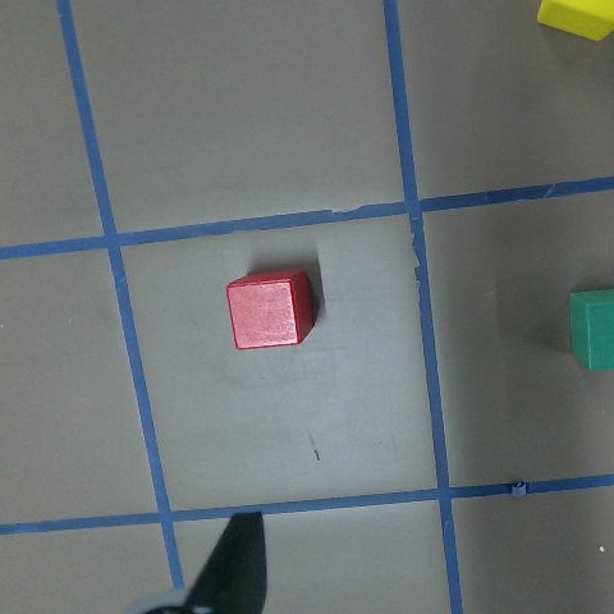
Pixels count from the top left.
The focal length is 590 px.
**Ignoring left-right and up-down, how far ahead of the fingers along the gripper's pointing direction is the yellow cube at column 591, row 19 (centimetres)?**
approx. 25.6cm

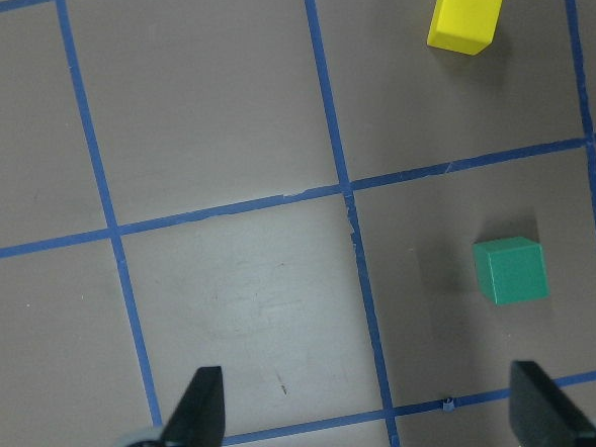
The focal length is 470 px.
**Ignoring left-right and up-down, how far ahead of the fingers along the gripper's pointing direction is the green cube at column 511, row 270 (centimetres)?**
approx. 26.2cm

